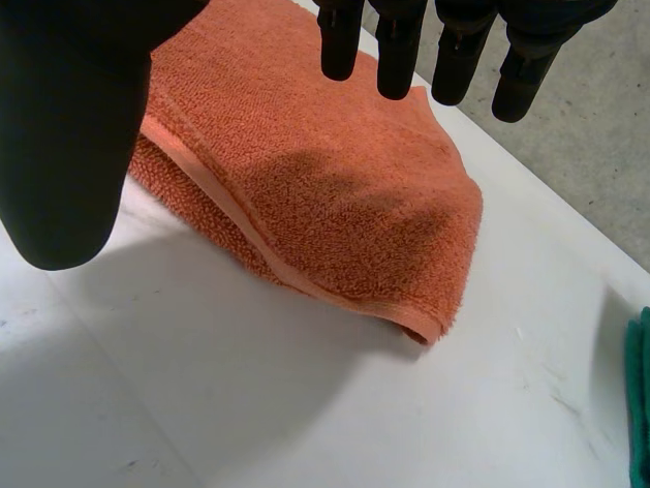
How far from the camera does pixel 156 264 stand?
0.136 m

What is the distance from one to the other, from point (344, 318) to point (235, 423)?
5.7 cm

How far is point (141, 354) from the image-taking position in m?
0.119

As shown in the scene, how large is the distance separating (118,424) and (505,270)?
0.246 meters

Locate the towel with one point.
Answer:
(335,193)

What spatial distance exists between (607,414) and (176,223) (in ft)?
0.782

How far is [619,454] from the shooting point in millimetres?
201

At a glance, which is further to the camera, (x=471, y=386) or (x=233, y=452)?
(x=471, y=386)

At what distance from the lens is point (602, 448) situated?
0.197 meters

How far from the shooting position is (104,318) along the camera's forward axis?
0.391 feet

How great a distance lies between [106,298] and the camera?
0.122 metres

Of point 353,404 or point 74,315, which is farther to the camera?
point 353,404

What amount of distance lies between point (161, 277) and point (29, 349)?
41 mm

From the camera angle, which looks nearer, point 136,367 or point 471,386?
point 136,367

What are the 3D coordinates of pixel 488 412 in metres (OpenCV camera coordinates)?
(0.070, 0.072, 0.173)

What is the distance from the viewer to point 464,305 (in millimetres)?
214

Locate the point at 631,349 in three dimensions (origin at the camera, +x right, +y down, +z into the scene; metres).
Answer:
(0.216, 0.075, 0.286)

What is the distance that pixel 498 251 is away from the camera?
290 mm
